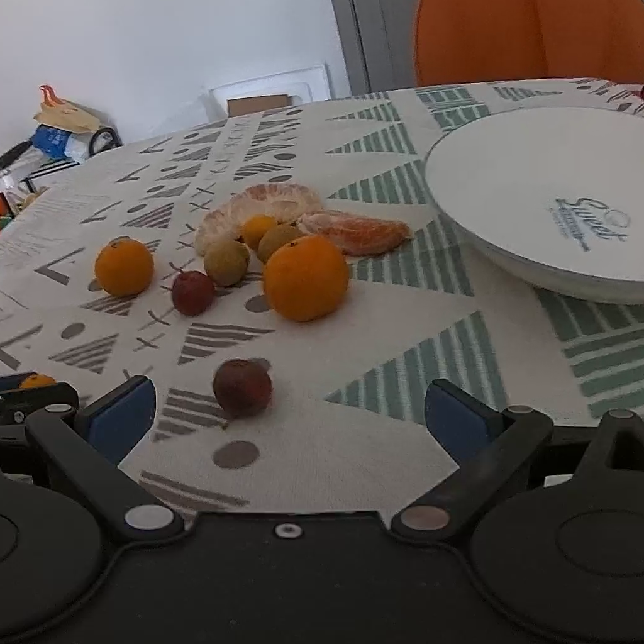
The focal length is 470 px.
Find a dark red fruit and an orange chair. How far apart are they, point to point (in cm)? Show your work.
Dark red fruit: at (242, 387), depth ≈ 18.5 cm
Orange chair: at (543, 22), depth ≈ 63.1 cm
Difference in the image plane ≈ 65.0 cm
Depth difference = 63.1 − 18.5 = 44.6 cm
Straight-line distance = √(difference in the image plane² + depth difference²) = √(65.0² + 44.6²) = 78.8 cm
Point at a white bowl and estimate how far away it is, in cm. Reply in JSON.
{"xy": [590, 207], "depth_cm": 24.0}
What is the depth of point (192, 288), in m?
0.25
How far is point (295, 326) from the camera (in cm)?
22.9
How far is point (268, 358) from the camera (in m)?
0.22
